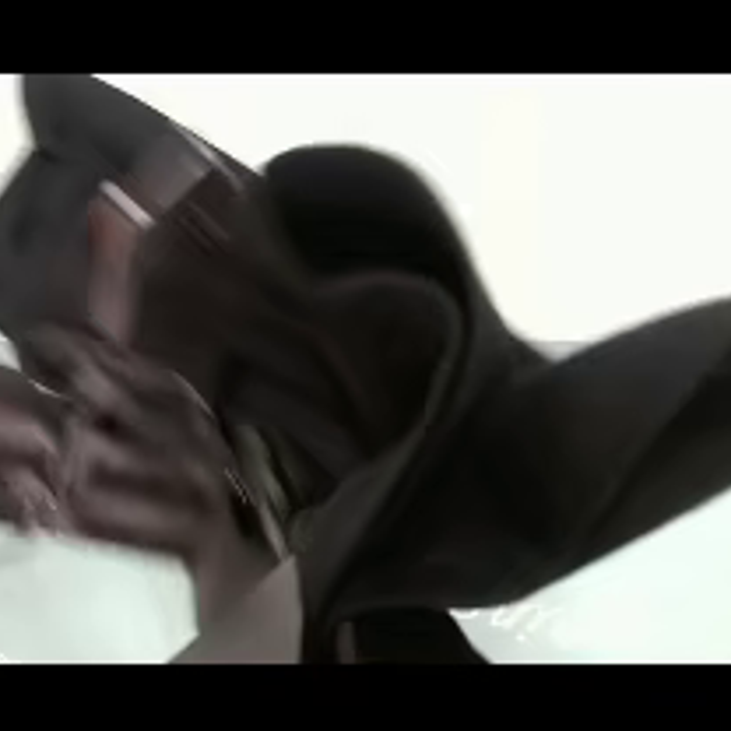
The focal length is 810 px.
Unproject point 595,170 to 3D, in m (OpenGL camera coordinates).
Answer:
(0.117, 0.099, -0.425)

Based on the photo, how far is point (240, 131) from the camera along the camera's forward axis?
511 millimetres

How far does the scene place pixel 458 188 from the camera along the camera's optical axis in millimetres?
453

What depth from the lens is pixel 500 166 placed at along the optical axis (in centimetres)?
44.5

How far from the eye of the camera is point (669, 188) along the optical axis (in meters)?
0.41

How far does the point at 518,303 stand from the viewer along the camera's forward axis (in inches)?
17.11

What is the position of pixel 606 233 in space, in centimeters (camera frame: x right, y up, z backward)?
(12.1, 6.6, -42.0)

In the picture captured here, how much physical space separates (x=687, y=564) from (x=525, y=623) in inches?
3.30

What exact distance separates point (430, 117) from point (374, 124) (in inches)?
1.33

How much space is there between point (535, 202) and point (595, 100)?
0.06 meters

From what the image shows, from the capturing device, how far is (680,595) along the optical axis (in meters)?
0.39

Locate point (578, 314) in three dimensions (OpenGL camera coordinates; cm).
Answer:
(10.8, 2.6, -42.2)

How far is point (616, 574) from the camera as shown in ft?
1.31

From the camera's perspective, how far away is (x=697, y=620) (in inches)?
15.01

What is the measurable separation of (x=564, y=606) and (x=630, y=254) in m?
0.18

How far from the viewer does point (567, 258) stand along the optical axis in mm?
427

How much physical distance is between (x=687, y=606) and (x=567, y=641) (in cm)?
5.9

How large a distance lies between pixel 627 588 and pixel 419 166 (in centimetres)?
25.0
